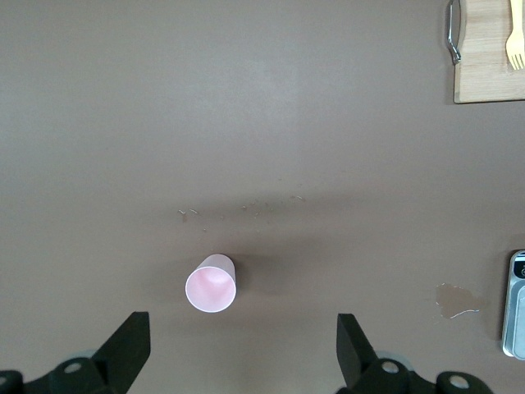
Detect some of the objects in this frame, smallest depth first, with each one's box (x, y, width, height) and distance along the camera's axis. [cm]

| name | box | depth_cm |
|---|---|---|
| wooden tray | [454, 0, 71, 103] | 49.5 |
| pink cup | [185, 254, 51, 59] | 53.5 |

